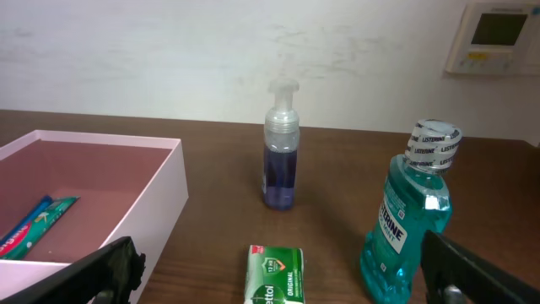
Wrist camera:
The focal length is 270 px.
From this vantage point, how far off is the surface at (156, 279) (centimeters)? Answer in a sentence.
In camera coordinates, the surface at (156, 279) has a depth of 27 cm.
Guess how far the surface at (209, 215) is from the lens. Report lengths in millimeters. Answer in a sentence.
The surface at (209, 215) is at a depth of 358 mm.
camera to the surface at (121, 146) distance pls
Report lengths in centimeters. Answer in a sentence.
The camera sees the surface at (121, 146) at a depth of 35 cm.
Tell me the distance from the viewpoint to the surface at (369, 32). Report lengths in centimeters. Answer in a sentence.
Relative to the camera, the surface at (369, 32) sits at a depth of 54 cm.
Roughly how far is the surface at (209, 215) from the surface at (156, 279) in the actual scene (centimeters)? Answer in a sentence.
The straight-line distance between the surface at (209, 215) and the surface at (156, 279) is 10 cm.
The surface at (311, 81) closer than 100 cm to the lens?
yes
